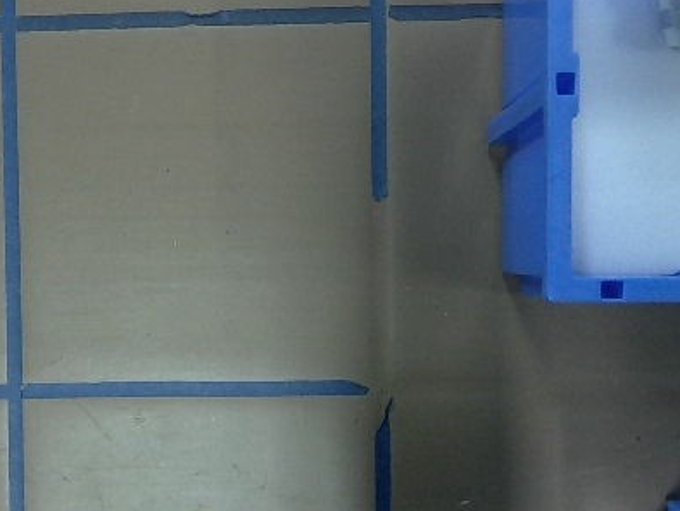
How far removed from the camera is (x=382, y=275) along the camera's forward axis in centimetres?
52.1

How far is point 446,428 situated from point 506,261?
11.4 centimetres

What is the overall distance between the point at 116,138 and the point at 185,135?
1.80 inches

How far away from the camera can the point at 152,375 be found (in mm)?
515

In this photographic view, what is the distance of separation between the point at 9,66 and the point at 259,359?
25.5cm

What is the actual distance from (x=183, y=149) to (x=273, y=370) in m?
0.156

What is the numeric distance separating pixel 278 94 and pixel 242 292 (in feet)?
0.431

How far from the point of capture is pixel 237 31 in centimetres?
52.1

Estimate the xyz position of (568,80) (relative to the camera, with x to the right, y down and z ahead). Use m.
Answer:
(0.108, -0.083, 0.392)

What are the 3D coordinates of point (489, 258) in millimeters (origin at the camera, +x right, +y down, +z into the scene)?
(95, 2, 523)

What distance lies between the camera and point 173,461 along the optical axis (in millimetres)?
514

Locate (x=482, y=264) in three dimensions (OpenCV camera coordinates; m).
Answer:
(0.091, 0.006, 0.523)

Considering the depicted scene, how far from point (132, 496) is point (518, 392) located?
0.261 meters

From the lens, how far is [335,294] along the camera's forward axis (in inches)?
20.45

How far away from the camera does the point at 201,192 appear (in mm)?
518

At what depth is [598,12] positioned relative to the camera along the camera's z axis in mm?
509

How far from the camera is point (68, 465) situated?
0.512 meters

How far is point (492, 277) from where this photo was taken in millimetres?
523
